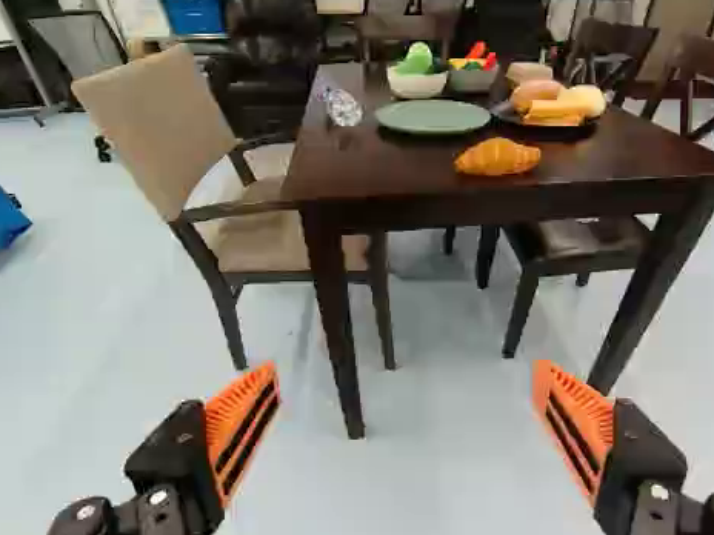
depth from camera for the point at (23, 177) -> roughly 2.72 m
Give the pixel coordinates of a white bowl. If it isn't there, say "None". -> (417, 83)
